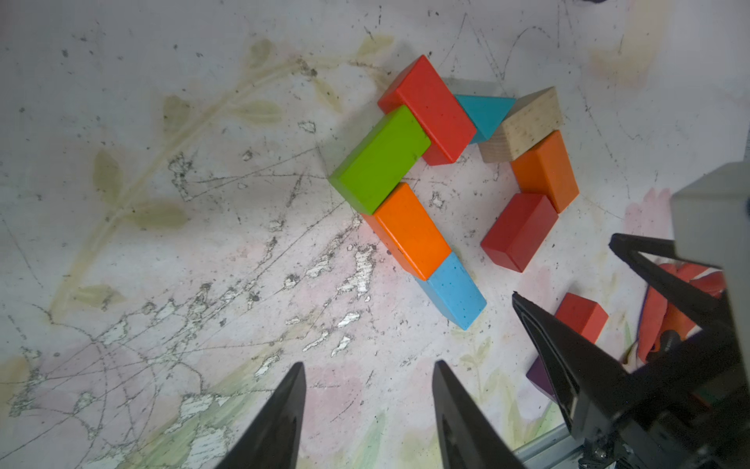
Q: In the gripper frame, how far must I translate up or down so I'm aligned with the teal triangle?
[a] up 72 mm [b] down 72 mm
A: [a] up 72 mm
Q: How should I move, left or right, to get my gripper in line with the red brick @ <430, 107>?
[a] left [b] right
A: [b] right
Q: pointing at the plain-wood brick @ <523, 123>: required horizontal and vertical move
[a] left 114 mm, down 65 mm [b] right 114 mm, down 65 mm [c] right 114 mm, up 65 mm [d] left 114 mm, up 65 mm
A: [c] right 114 mm, up 65 mm
